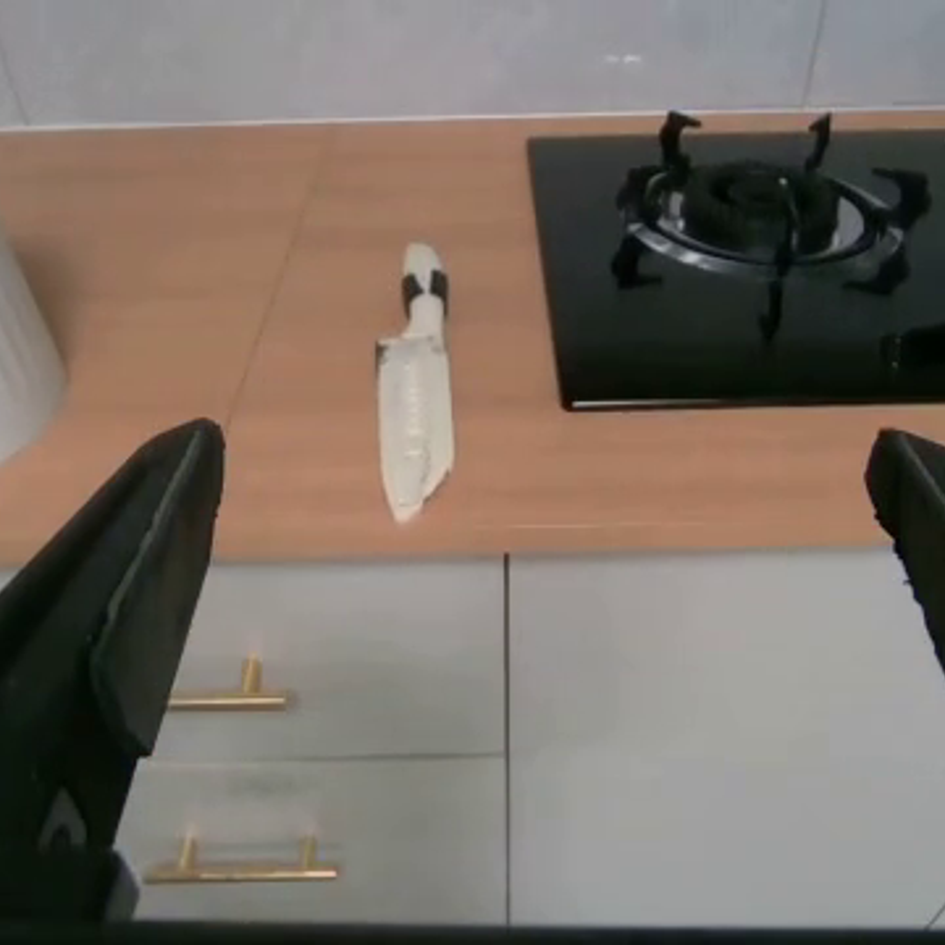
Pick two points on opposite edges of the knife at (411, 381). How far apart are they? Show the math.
Actual size ≈ 3.9 cm
Opposite edges: (376, 381), (450, 381)
Size in the image = 450 - 376 = 74 px
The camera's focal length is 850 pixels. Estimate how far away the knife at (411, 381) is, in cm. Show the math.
Distance = focal length × actual size / size in the image = 850 × 3.9 / 74 = 44.8 cm
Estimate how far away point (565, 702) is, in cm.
54.5
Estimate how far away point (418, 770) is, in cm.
61.8
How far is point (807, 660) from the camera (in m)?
0.511
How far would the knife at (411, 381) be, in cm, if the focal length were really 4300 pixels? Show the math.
Distance = focal length × actual size / size in the image = 4300 × 3.9 / 74 = 226.6 cm
